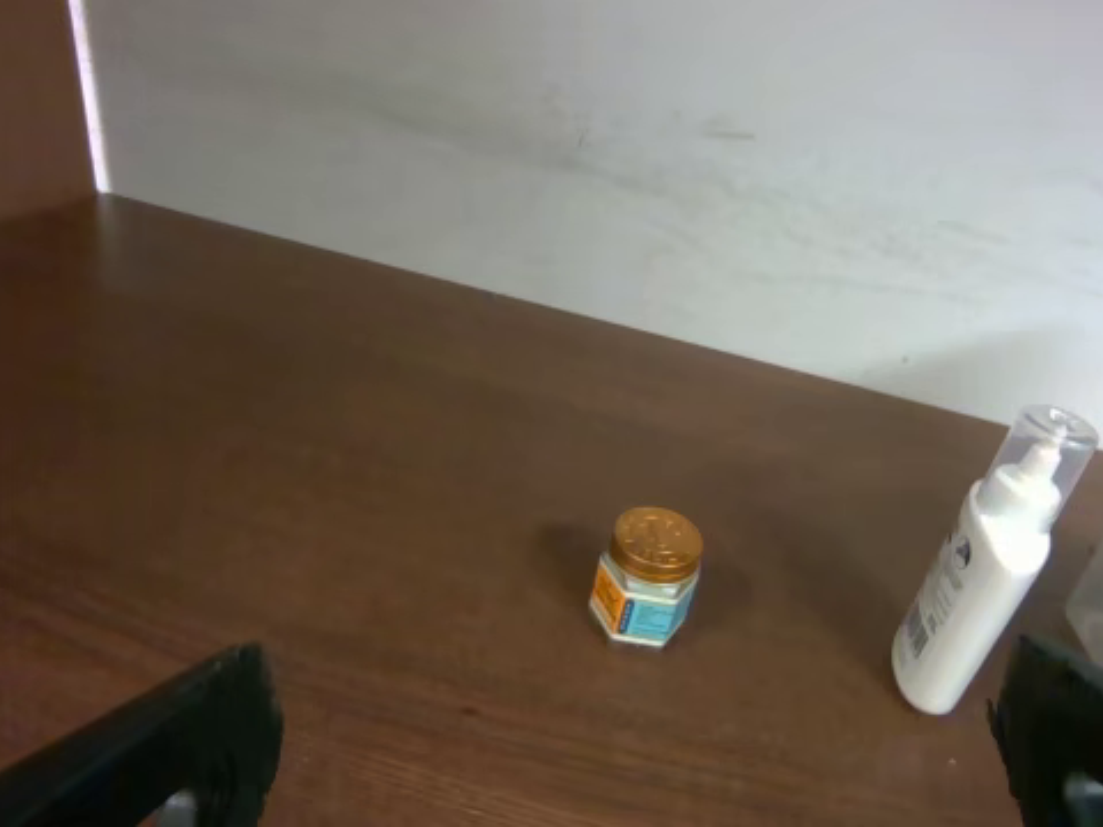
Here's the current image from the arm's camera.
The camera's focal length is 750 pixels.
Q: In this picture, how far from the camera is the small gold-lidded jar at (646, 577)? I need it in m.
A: Close to 0.311 m.
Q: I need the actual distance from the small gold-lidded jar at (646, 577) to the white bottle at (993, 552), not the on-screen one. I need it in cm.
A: 13.8 cm
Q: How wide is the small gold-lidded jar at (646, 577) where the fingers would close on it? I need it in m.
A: Something like 0.040 m.
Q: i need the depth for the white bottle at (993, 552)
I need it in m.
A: Estimated at 0.290 m.
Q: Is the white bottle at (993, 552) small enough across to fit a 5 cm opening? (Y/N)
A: Y
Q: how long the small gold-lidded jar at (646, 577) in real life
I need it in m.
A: Estimated 0.059 m.
